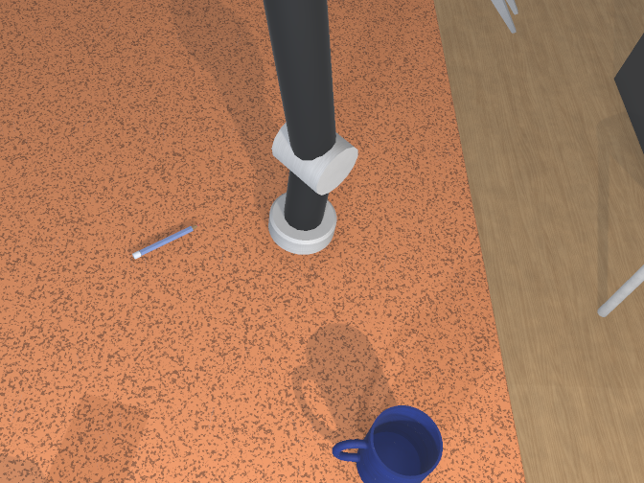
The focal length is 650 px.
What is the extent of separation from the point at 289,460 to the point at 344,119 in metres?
0.586

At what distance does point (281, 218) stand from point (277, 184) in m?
0.097

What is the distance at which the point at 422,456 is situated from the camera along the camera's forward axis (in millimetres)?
801

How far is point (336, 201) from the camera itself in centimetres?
102.4

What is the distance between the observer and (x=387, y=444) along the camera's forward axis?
32.15 inches

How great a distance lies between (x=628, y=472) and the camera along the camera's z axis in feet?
5.381

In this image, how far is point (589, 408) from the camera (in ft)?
5.651

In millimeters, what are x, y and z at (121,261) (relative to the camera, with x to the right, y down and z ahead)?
(-285, 28, 915)

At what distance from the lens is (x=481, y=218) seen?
6.655ft

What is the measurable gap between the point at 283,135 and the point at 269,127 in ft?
0.913

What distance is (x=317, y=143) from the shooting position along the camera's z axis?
2.539 ft

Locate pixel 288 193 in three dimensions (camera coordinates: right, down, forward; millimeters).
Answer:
(-46, -67, 898)

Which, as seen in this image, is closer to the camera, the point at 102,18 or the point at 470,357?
the point at 470,357

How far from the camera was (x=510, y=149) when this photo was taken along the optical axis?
7.248 ft

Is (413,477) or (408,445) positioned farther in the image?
(408,445)

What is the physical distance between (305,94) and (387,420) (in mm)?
392

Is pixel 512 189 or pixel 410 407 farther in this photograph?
pixel 512 189

